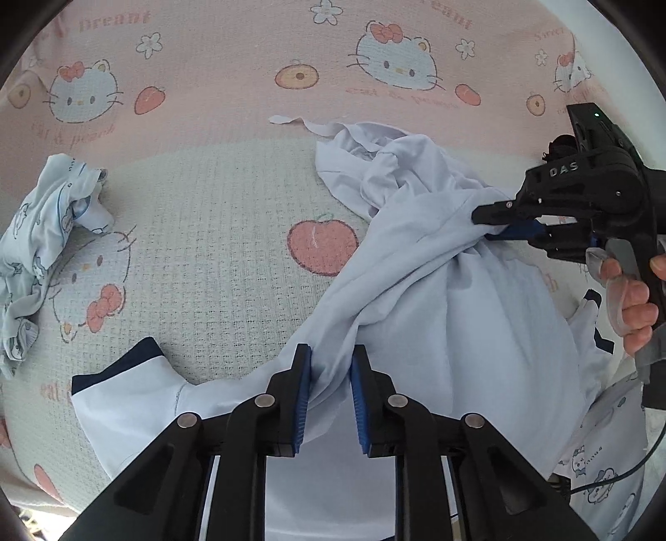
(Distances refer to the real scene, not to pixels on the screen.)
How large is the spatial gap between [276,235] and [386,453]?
189 millimetres

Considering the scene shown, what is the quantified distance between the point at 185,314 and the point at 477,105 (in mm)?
644

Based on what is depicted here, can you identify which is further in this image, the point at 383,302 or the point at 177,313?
the point at 177,313

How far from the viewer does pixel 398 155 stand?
19.9cm

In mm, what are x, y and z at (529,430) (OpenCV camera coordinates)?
(163, 120, 137)

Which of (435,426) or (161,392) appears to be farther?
(161,392)

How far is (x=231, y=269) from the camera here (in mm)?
199

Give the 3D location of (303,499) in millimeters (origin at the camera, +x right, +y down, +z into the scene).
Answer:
(-17, 137, 120)

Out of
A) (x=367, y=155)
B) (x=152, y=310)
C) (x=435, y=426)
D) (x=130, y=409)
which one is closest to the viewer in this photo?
(x=435, y=426)

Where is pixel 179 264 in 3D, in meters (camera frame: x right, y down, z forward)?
(-0.131, -0.017, 0.195)

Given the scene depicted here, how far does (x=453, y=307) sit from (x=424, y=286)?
28mm

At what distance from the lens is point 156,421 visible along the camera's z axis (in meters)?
0.11

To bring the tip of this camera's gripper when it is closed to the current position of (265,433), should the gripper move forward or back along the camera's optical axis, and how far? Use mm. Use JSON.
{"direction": "back", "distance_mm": 63}

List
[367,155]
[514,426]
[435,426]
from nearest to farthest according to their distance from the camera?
[435,426] → [514,426] → [367,155]

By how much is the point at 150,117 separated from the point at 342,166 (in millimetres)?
368

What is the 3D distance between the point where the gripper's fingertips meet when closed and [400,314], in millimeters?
49

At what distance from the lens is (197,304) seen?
184 mm

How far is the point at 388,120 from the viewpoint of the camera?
32.0 centimetres

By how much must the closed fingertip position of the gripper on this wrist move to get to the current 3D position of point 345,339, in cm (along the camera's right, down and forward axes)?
(0.8, -0.6, 0.1)

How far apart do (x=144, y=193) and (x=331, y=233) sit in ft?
0.72

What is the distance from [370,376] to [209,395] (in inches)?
3.59

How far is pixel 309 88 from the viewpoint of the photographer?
1.049ft

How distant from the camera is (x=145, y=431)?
11.0 cm

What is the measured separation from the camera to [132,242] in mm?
197

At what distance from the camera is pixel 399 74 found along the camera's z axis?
1.135 ft

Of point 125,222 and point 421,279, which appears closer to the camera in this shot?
point 421,279

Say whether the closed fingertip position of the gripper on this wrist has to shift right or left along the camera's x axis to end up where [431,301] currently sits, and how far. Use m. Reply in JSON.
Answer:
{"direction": "right", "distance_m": 0.065}
